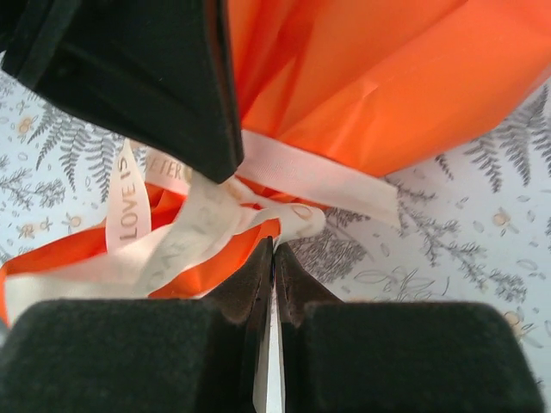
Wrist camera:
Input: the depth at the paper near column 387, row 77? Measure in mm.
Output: 176 mm.
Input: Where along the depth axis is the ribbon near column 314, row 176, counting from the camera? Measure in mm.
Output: 181 mm.
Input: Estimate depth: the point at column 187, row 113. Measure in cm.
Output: 12.7 cm.
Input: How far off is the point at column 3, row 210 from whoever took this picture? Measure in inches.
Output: 10.9 in.
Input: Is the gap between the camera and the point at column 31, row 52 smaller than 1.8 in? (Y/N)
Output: N.
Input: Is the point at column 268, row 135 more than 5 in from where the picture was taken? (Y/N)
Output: Y.
